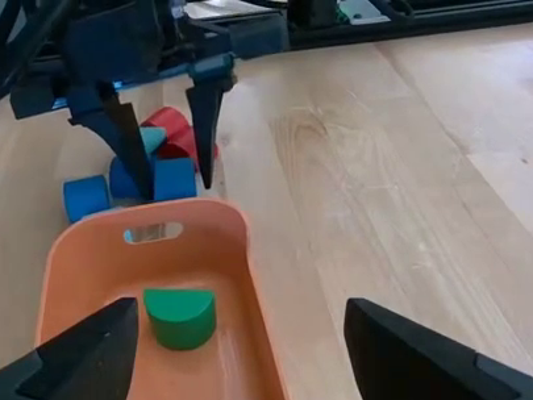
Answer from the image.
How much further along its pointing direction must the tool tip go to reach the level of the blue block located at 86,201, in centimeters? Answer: 19.8cm
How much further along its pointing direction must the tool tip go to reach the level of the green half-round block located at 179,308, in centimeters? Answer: 9.9cm
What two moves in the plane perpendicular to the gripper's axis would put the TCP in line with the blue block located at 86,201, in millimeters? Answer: left 94mm / down 27mm
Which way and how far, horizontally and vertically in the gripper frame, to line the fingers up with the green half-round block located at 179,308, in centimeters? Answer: left 2.3cm / down 5.6cm
